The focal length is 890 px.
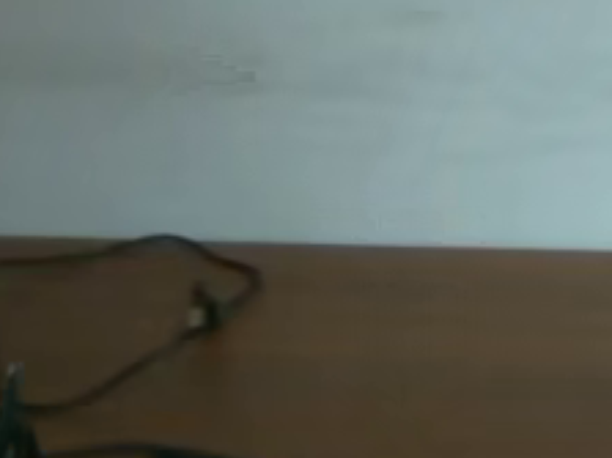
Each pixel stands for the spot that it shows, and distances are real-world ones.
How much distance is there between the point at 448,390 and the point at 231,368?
123 millimetres

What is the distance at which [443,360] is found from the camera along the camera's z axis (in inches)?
20.29

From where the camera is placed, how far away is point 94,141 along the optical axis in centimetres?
67.6

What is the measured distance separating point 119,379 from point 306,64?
239mm

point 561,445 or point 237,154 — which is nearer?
point 561,445

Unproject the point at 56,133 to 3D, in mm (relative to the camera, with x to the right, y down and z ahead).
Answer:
(-172, -70, 679)

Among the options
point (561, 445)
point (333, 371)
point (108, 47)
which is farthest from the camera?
point (108, 47)

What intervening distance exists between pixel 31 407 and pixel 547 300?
30.5 centimetres

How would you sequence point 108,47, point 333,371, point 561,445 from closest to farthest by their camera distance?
point 561,445, point 333,371, point 108,47

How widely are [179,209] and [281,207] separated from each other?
0.246ft

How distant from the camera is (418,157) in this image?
632 mm

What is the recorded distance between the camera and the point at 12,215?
2.337 ft

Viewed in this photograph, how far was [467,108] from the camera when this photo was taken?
2.004 ft

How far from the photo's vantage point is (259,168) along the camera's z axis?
660 mm

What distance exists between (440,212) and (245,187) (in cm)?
14.2

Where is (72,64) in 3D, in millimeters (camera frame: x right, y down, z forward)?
(-157, -116, 656)

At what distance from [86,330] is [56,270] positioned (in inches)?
3.63

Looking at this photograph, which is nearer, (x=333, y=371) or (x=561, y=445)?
(x=561, y=445)

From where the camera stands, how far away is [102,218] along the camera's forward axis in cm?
69.9

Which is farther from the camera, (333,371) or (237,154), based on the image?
(237,154)

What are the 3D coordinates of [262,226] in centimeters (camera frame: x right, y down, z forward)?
(-2.9, -0.3, 67.8)

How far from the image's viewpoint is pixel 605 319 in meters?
0.542

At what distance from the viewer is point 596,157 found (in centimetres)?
60.5
